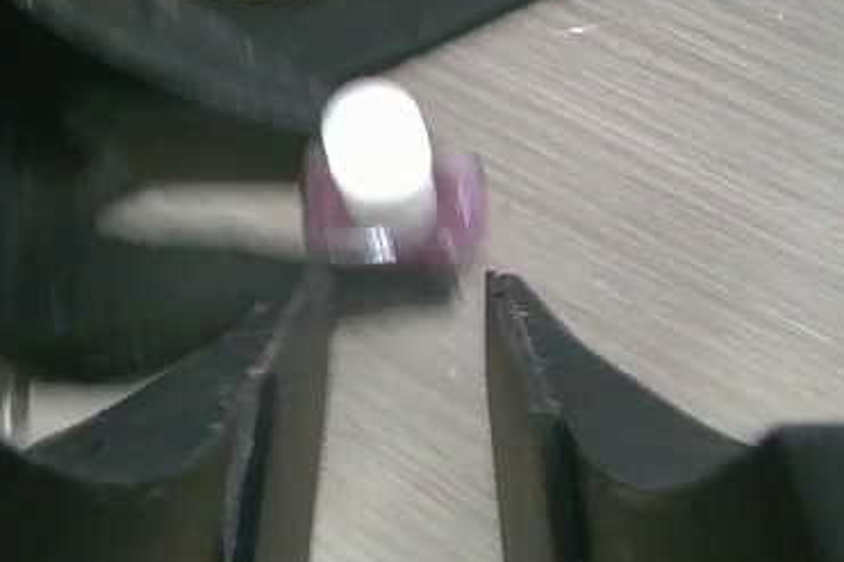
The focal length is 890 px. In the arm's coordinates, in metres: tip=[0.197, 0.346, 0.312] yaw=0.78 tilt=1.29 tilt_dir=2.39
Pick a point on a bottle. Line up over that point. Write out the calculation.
Bottle: at (390, 196)
Spot straight below the gripper: (493, 476)
Offset right in the picture ≈ 0.001 m
Offset up in the picture ≈ 0.008 m
Picture right, in the arm's axes = (cos(yaw), sin(yaw)) = (cos(0.78), sin(0.78)) = (0.711, 0.703)
Picture up, in the arm's axes = (-sin(yaw), cos(yaw)) = (-0.703, 0.711)
Move = offset right × picture right + offset up × picture up = 0.001 × (0.711, 0.703) + 0.008 × (-0.703, 0.711) = (-0.005, 0.006) m
Goal = tip + move = (0.197, 0.346) + (-0.005, 0.006) = (0.192, 0.352) m
Length of the move = √((-0.005)² + 0.006²) = 0.008 m
Lined up before the move (within 0.02 m)? 0.008 < 0.02, so yes
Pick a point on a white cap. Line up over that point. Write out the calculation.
White cap: at (376, 135)
Spot straight below the gripper: (493, 476)
Offset right in the picture ≈ -0.002 m
Offset up in the picture ≈ 0.017 m
Picture right, in the arm's axes = (cos(yaw), sin(yaw)) = (cos(0.78), sin(0.78)) = (0.711, 0.703)
Picture up, in the arm's axes = (-sin(yaw), cos(yaw)) = (-0.703, 0.711)
Move = offset right × picture right + offset up × picture up = -0.002 × (0.711, 0.703) + 0.017 × (-0.703, 0.711) = (-0.013, 0.011) m
Goal = tip + move = (0.197, 0.346) + (-0.013, 0.011) = (0.184, 0.357) m
Length of the move = √((-0.013)² + 0.011²) = 0.017 m
Lined up before the move (within 0.02 m)? 0.017 < 0.02, so yes
